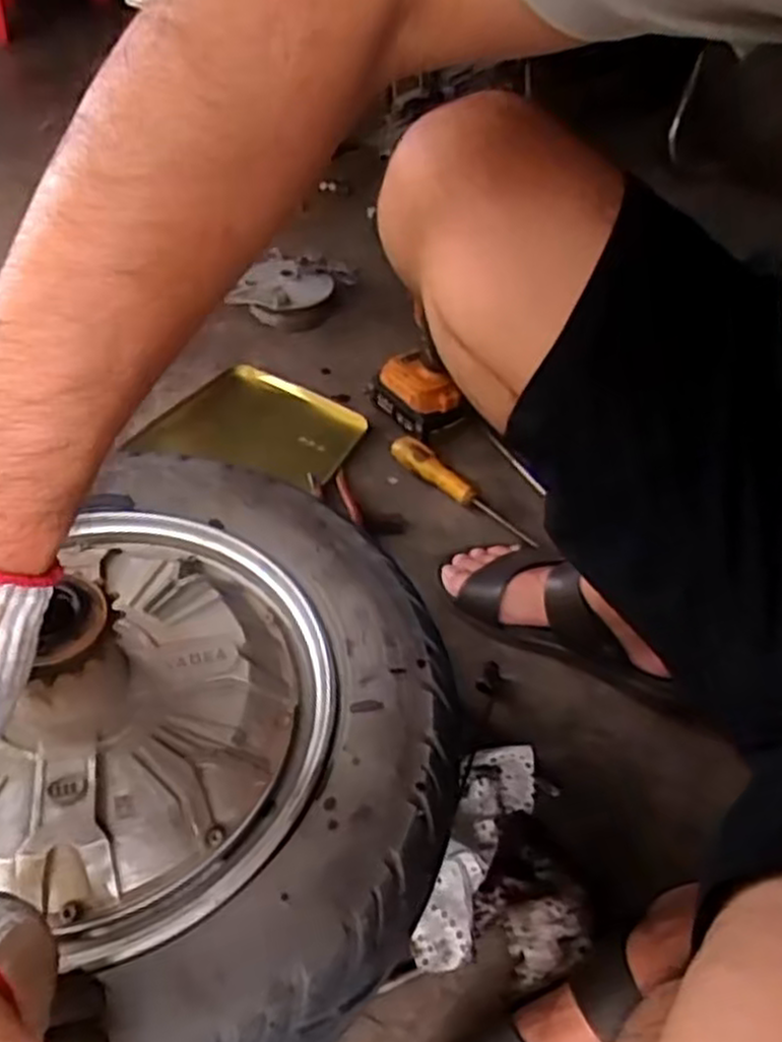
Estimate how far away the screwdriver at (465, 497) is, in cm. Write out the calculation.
Opposite edges: (397, 438), (534, 548)
Actual size across the view ≈ 18.6 cm
Size in the image = √((534 − 397)² + (548 − 438)²) = 176 px
Focal length ≈ 790 px
Depth = focal length × actual size ÷ size in the image = 790 × 18.6 ÷ 176 = 83.5 cm
